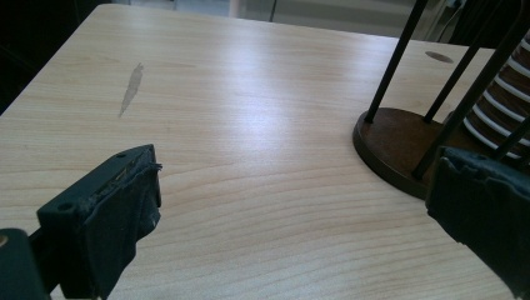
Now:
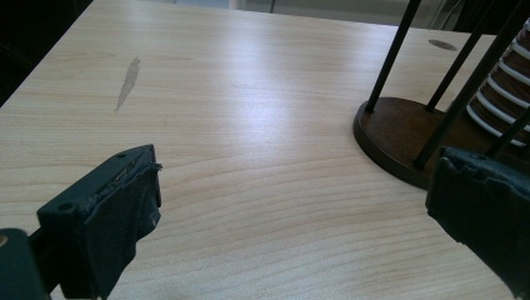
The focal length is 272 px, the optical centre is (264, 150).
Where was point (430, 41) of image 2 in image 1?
[427, 53]
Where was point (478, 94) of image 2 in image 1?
[474, 107]
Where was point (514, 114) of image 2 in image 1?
[510, 127]
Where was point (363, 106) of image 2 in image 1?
[362, 116]
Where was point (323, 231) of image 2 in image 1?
[323, 240]
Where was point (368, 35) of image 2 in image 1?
[366, 46]
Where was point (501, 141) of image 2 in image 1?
[498, 153]
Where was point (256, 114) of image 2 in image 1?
[258, 122]
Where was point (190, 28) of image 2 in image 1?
[193, 35]
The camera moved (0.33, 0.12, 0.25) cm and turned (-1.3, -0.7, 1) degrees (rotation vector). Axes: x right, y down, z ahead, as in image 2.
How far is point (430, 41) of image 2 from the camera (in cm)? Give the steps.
Same point in image 1: (427, 53)
Lens distortion: small
Without the rotation = (427, 53) rotated by (1.3, 0.7, -1) degrees = (431, 42)
Parallax in x = 431 − 430 = 1 px, too small to triangulate
Depth by eye ≈ 46.8 cm
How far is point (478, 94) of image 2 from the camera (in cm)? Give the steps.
Same point in image 1: (474, 107)
Lens distortion: small
Without the rotation = (474, 107) rotated by (1.3, 0.7, -1) degrees = (479, 96)
Parallax in y = 96 − 94 = 2 px, too small to triangulate
Depth by eye ≈ 23.3 cm
